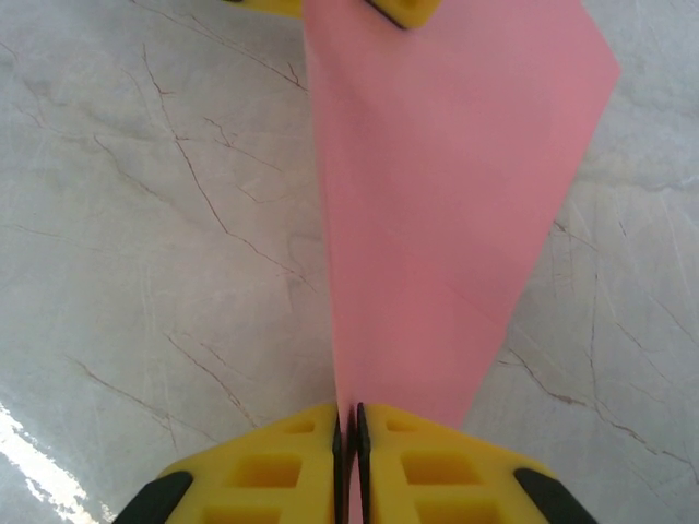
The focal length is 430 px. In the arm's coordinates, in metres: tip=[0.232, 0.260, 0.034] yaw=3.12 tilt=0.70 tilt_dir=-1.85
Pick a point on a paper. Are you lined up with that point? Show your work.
Paper: at (437, 218)
Going straight down, the gripper lands at: (351, 425)
Gap right in the picture ~ 0.033 m
Gap up in the picture ~ 0.056 m
Picture right, in the arm's axes = (cos(yaw), sin(yaw)) = (cos(3.12), sin(3.12)) = (-1.000, 0.022)
Picture up, in the arm's axes = (-sin(yaw), cos(yaw)) = (-0.022, -1.000)
Move = gap right * picture right + gap up * picture up = 0.033 * (-1.000, 0.022) + 0.056 * (-0.022, -1.000) = (-0.034, -0.055) m
New position = tip + move = (0.232, 0.260) + (-0.034, -0.055) = (0.198, 0.205) m
Length of the move = sqrt((-0.034)**2 + (-0.055)**2) = 0.065 m
Lined up (within 0.02 m)? 0.065 >= 0.02, so no
